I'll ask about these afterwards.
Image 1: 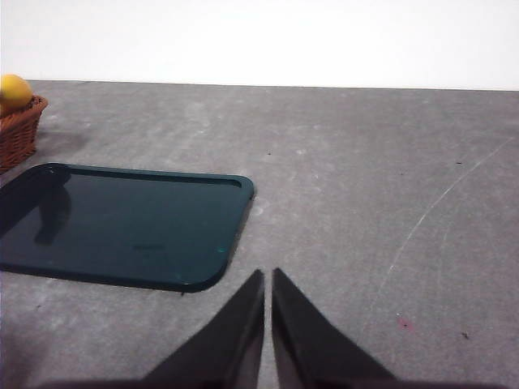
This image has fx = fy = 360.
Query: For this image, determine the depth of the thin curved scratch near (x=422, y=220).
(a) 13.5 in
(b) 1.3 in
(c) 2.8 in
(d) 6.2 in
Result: a
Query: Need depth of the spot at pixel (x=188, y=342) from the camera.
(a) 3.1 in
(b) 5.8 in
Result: a
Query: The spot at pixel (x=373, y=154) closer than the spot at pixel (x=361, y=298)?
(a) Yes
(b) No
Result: b
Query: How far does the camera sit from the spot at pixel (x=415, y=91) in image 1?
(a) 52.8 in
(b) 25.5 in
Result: b
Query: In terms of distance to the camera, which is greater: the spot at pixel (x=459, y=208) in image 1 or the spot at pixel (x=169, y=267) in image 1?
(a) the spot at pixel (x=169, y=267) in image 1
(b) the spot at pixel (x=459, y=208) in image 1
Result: b
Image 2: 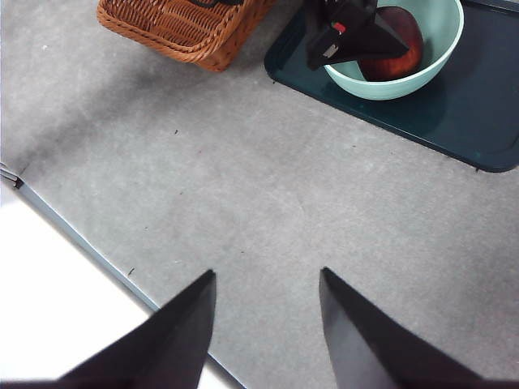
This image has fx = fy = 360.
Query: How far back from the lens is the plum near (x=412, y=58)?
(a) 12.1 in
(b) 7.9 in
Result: a
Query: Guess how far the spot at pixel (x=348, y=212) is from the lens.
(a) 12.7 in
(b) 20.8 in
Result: a
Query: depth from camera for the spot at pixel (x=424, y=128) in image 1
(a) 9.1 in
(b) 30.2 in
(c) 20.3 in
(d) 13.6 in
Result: c
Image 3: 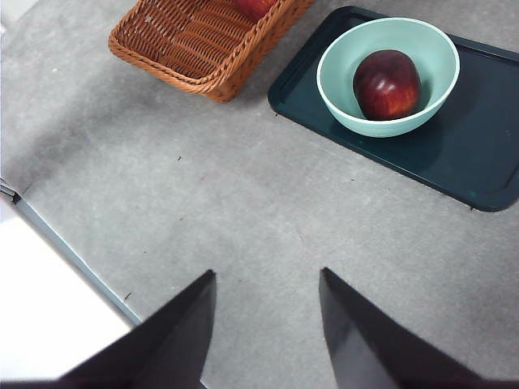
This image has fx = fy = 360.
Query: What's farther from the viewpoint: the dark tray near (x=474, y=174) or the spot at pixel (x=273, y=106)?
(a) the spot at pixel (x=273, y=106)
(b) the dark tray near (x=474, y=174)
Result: a
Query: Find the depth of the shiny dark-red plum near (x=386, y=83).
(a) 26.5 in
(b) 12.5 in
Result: b
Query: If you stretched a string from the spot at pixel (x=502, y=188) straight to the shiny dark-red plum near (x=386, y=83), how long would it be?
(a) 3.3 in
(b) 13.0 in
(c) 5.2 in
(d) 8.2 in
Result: c
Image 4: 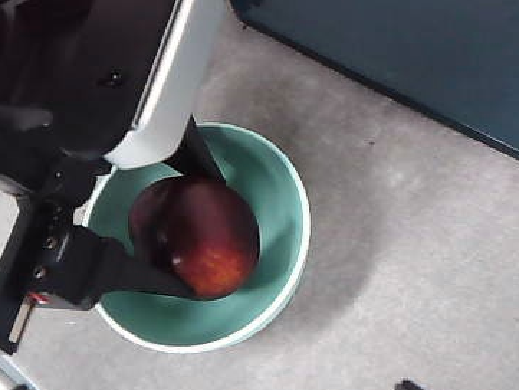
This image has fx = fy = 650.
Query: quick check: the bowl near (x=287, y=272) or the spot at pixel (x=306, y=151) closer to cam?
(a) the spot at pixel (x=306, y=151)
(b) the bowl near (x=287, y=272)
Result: b
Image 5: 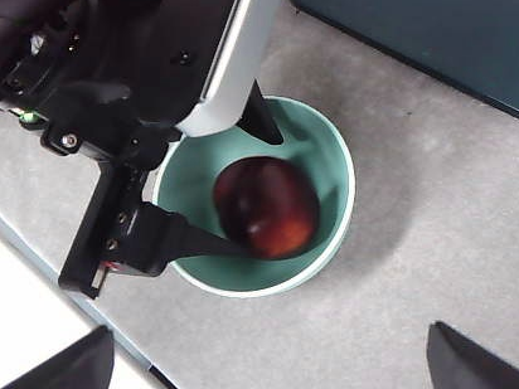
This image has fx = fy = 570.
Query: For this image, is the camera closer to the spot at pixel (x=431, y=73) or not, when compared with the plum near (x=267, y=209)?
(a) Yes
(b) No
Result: b
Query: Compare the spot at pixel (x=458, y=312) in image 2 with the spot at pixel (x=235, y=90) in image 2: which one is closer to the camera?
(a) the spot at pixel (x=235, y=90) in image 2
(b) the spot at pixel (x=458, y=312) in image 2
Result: b
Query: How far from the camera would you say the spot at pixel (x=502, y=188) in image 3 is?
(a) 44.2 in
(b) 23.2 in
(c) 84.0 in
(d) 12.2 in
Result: d
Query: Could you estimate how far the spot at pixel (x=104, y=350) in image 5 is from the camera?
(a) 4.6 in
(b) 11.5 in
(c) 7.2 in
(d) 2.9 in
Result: a
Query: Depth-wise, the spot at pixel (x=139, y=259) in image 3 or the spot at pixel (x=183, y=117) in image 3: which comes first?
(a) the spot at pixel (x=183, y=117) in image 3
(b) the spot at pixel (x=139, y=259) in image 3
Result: b
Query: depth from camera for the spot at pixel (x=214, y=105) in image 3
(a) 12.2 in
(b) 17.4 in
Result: b
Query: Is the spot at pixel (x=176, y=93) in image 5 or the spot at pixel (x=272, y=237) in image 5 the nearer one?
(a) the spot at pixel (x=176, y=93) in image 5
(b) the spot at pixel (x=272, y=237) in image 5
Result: a
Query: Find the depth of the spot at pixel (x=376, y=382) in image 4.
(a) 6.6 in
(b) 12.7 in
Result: b
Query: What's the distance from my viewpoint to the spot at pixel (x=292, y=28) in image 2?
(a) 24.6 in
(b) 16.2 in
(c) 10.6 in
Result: b
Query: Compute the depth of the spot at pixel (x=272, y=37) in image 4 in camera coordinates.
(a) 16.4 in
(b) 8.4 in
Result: a
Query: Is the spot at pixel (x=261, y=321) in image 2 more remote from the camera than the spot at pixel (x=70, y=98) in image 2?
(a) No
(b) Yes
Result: a
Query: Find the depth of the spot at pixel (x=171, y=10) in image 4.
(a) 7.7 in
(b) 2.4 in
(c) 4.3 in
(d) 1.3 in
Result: a
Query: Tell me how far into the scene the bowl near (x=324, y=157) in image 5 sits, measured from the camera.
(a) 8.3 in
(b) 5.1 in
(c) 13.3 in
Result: c
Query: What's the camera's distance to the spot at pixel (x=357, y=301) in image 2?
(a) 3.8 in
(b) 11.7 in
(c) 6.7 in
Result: a
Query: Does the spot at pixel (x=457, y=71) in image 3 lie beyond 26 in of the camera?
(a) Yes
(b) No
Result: b
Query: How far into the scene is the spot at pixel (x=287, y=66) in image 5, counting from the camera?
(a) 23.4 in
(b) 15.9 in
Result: b
